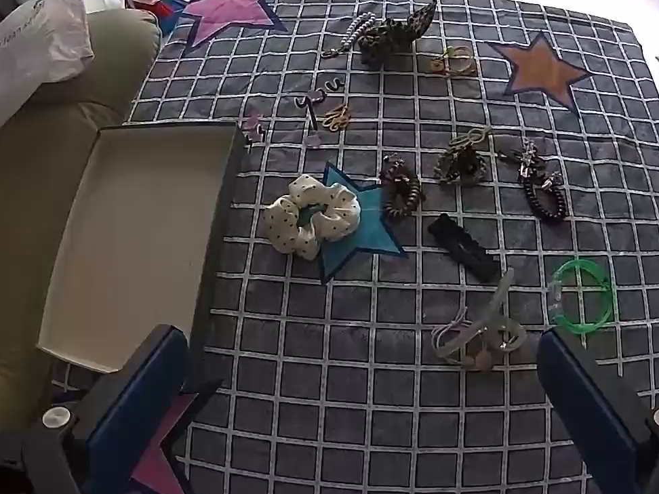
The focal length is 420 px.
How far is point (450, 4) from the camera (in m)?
0.587
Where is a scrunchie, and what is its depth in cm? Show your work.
Location: (335, 217)
Endpoints: (279, 250), (343, 186)
Apparent size = sqrt((343 - 279)**2 + (250 - 186)**2) = 91 px
True size ~ 9.3 cm
Distance from the camera = focal length * true size / apparent size = 420 * 9.3 / 91 = 42.9 cm
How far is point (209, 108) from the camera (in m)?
0.512
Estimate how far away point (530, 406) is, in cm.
34.4
